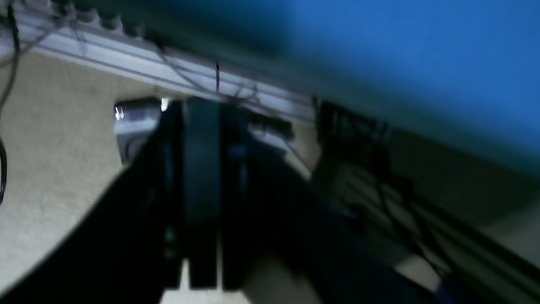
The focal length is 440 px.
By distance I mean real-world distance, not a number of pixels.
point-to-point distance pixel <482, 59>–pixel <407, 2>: 39 mm
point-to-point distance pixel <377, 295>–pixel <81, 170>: 879 mm
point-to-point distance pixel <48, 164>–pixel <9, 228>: 167 mm
